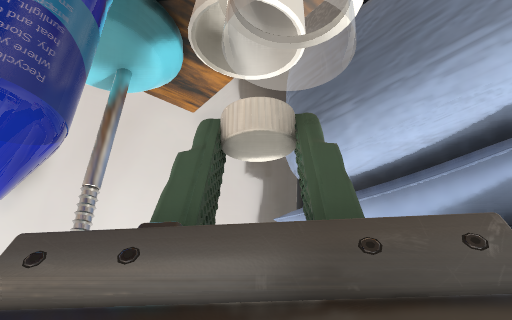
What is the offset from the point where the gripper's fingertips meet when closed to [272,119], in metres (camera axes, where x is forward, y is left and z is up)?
(-0.023, -0.005, 0.004)

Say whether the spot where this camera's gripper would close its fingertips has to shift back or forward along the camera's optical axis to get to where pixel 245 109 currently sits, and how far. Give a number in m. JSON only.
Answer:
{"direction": "back", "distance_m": 0.022}

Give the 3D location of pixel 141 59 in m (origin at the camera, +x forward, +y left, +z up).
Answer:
(0.286, 0.096, 0.084)

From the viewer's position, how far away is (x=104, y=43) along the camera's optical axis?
0.886ft

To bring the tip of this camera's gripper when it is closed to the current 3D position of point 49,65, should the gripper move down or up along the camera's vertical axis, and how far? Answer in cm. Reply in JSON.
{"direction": "up", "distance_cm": 2.7}

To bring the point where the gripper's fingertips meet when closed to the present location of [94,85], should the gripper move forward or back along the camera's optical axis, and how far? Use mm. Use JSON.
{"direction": "forward", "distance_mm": 163}

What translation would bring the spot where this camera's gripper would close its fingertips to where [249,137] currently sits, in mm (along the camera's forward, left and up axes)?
(-21, 4, -3)

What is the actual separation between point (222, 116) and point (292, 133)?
32 mm

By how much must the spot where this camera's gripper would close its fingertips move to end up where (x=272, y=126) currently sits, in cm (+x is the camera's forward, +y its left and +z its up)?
(-2.5, -0.5, 0.1)

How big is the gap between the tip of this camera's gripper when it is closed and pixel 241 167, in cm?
59.0

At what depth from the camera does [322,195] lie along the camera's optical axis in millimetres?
104

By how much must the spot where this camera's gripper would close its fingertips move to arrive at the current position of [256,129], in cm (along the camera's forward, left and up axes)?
(-2.6, 0.1, 0.0)

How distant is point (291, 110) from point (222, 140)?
33 mm

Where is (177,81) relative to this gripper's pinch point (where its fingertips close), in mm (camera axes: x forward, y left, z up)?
(196, 84, 70)

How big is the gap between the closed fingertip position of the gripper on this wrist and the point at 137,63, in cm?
17.7

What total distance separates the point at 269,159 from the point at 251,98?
0.114ft

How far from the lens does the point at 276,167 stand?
32.14 inches

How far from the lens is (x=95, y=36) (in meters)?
0.173

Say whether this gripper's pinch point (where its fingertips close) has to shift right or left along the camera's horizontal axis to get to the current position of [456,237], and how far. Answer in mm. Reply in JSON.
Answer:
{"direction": "right", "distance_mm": 39}

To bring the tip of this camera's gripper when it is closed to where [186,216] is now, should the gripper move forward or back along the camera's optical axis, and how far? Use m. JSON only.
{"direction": "back", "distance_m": 0.062}
